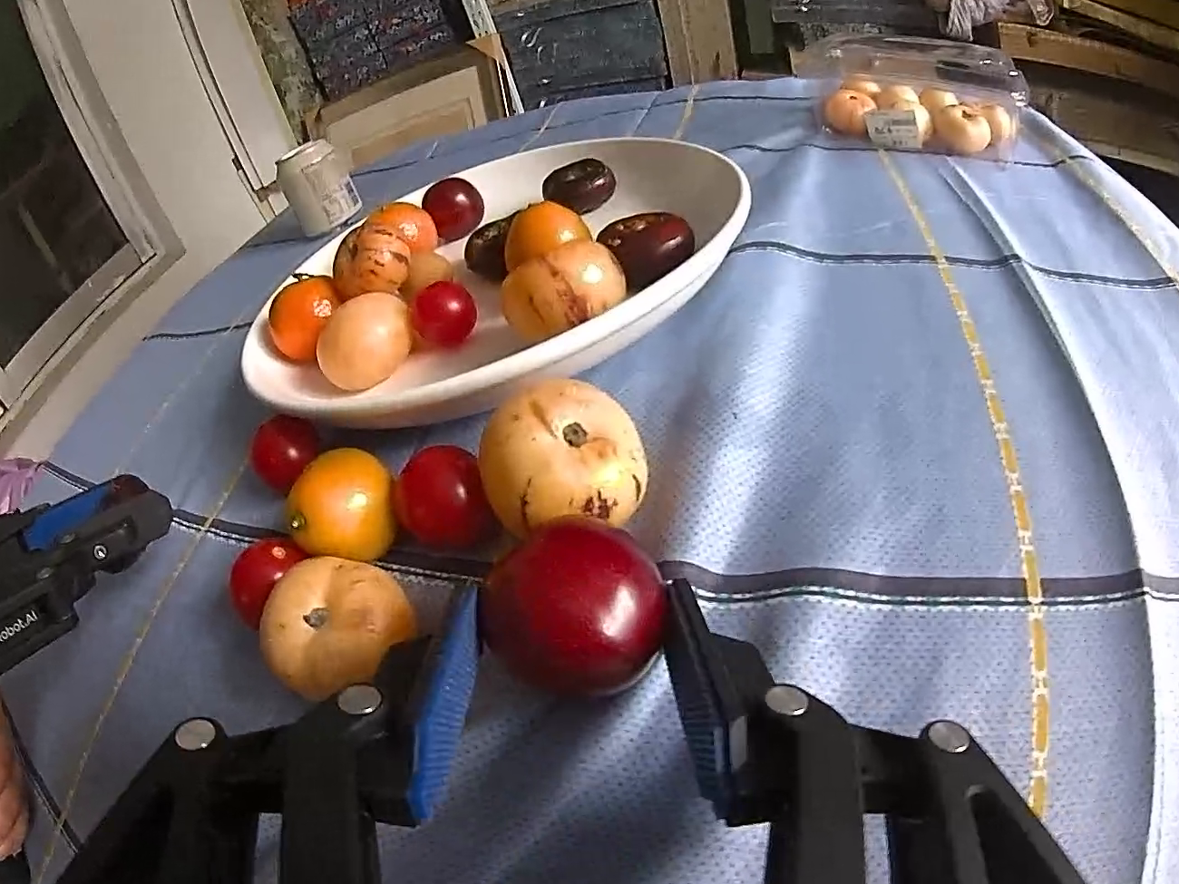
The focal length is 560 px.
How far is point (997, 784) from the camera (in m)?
0.050
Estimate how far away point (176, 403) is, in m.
0.325
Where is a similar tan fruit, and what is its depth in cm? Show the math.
Position in the image: (560, 447)
Endpoints: (479, 465), (642, 447)
Span in the image = √((642 - 479)² + (465 - 447)²) = 164 px
True span ≈ 4.3 cm
Depth = focal length × true span / span in the image = 560 × 4.3 / 164 = 14.7 cm
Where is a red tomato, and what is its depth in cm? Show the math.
Position in the image: (440, 500)
Endpoints: (424, 449), (455, 548)
Span in the image = √((455 - 424)² + (548 - 449)²) = 104 px
True span ≈ 3.1 cm
Depth = focal length × true span / span in the image = 560 × 3.1 / 104 = 16.7 cm
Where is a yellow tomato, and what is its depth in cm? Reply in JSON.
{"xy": [339, 504], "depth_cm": 15.5}
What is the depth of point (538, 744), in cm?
12.0
